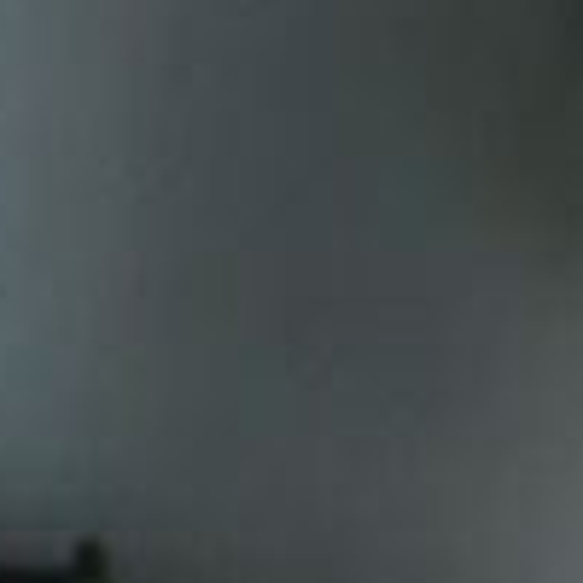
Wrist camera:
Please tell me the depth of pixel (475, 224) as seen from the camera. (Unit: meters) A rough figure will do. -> Roughly 0.11 m.
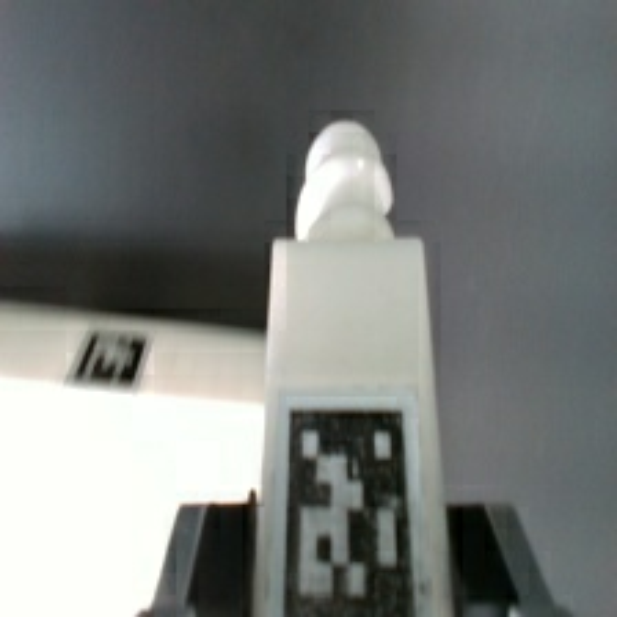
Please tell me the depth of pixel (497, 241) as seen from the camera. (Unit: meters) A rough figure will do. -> Roughly 0.17 m.
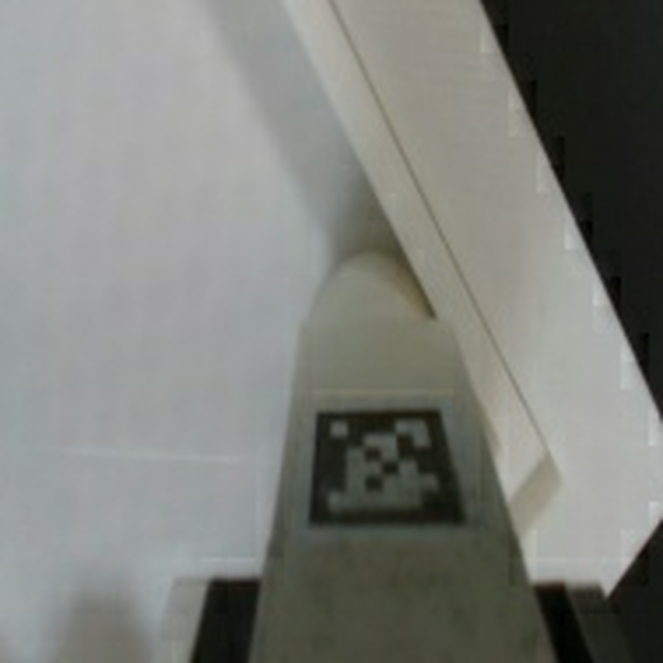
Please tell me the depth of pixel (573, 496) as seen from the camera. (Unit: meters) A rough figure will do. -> Roughly 0.12 m.
